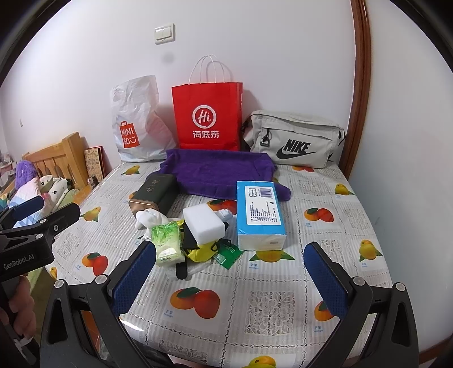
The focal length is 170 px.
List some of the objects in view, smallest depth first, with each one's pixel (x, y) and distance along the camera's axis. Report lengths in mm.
white sponge: [205, 226]; 281 mm
green tissue pack: [166, 238]; 288 mm
blue tissue pack: [260, 226]; 303 mm
green packet: [228, 253]; 319 mm
dark green box: [159, 191]; 377 mm
white plastic bag: [140, 135]; 525 mm
purple towel: [215, 174]; 540 mm
red paper bag: [208, 115]; 546 mm

